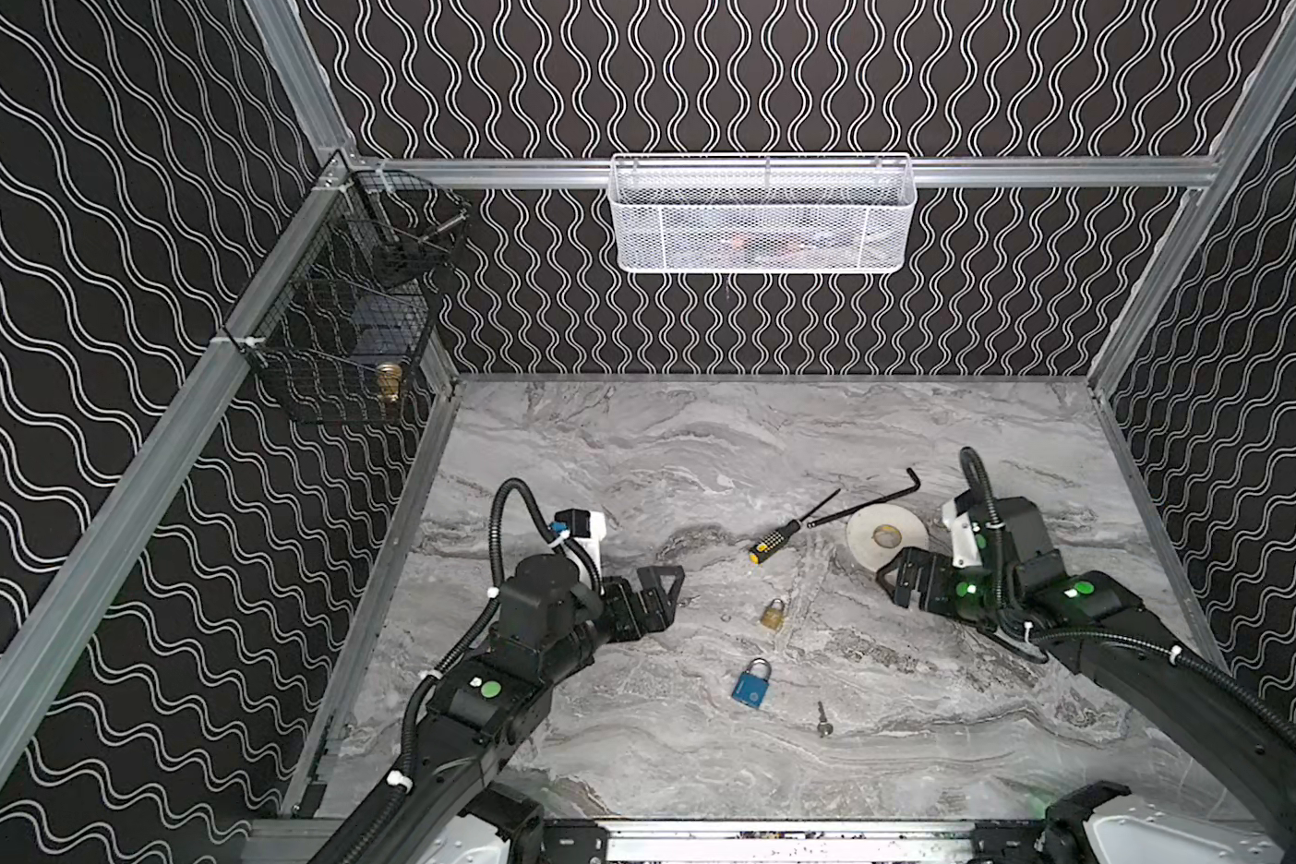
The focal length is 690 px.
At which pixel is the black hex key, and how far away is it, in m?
(910, 473), 1.097 m
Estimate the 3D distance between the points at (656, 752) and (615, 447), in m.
0.487
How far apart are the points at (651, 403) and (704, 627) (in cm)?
42.2
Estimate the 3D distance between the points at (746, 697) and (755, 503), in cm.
30.3
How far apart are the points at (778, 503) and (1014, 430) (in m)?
0.428
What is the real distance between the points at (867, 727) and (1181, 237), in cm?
83.0
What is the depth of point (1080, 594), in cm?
59.5
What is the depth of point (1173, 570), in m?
1.046
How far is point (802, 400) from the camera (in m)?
1.202
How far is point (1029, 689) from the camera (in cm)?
88.1
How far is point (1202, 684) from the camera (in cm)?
50.1
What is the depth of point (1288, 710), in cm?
82.9
